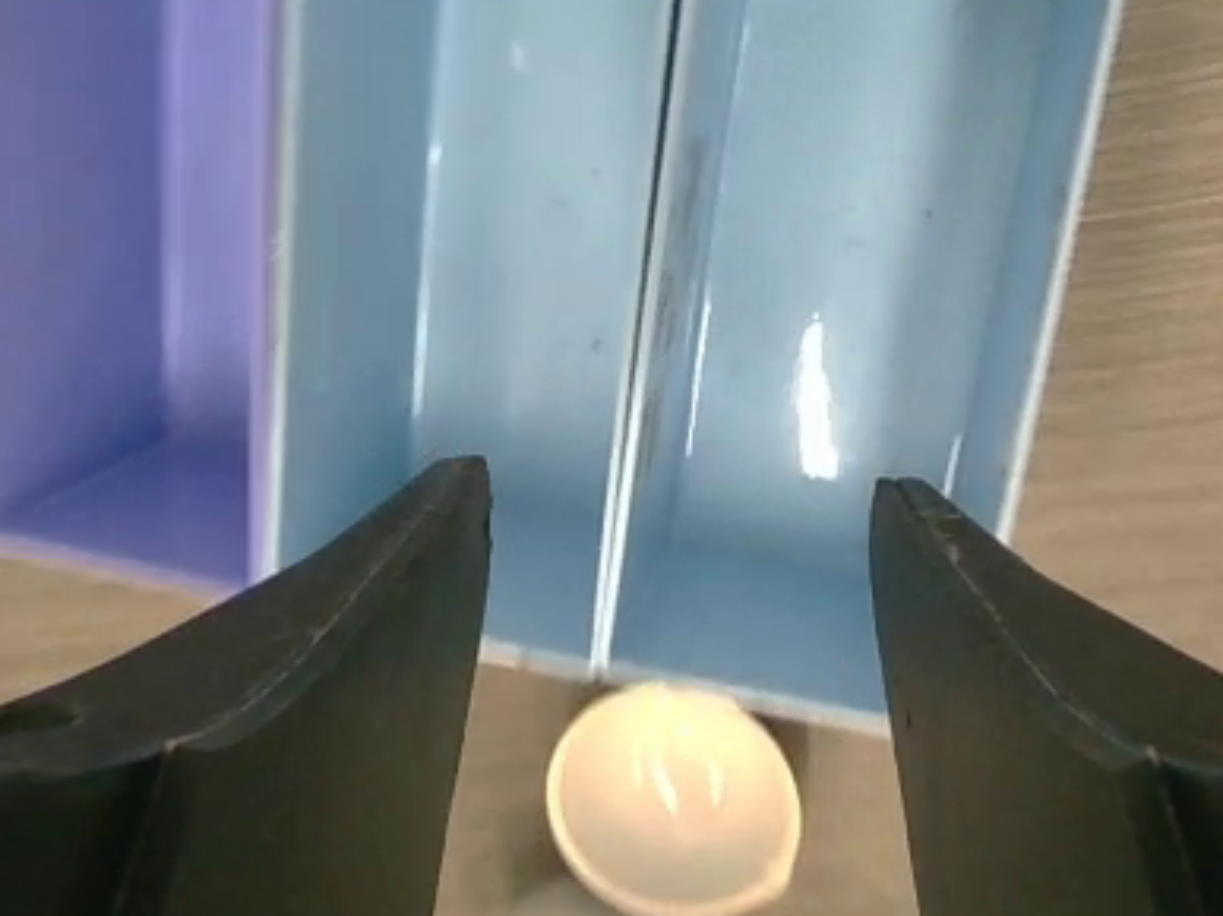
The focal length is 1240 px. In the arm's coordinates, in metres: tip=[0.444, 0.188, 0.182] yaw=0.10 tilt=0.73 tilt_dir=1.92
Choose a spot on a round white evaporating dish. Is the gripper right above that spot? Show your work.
Round white evaporating dish: pixel (674, 813)
Where the gripper would land: (820, 324)
Gap right in the picture ≈ -0.034 m
Gap up in the picture ≈ -0.128 m
Picture right, in the arm's axes = (cos(yaw), sin(yaw)) = (cos(0.10), sin(0.10)) = (0.995, 0.100)
Picture up, in the arm's axes = (-sin(yaw), cos(yaw)) = (-0.100, 0.995)
Move = gap right · picture right + gap up · picture up = -0.034 · (0.995, 0.100) + (-0.128) · (-0.100, 0.995) = (-0.021, -0.131) m
Goal = tip + move = (0.444, 0.188) + (-0.021, -0.131) = (0.423, 0.057) m
Distance to move = √((-0.021)² + (-0.131)²) = 0.133 m
Lined up (within 0.02 m)? 0.133 ≥ 0.02, so no
